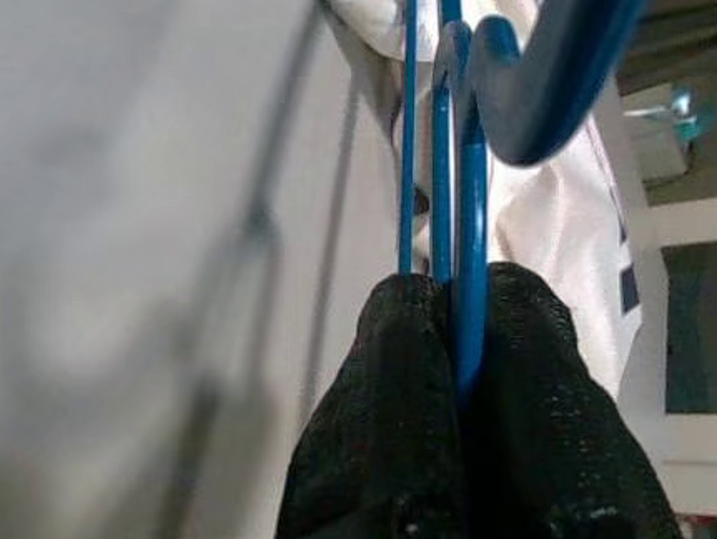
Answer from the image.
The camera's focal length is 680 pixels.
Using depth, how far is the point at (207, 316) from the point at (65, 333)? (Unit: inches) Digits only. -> 1.4
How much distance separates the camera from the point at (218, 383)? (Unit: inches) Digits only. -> 6.2
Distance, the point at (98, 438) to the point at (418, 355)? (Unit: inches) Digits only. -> 3.3
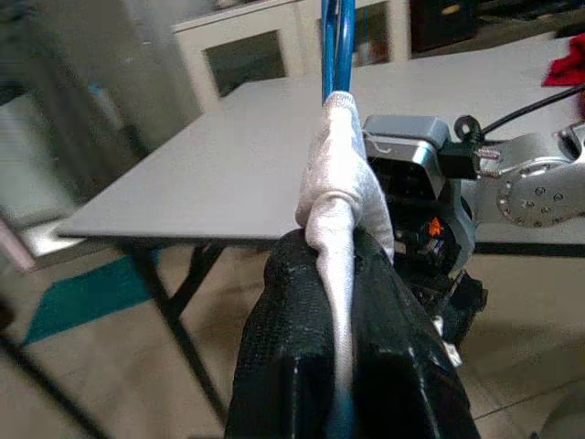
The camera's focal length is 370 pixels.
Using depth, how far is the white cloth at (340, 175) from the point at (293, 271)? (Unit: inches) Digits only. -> 0.9
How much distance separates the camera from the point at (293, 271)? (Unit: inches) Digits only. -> 2.7
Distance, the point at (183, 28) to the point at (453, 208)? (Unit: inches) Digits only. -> 37.9
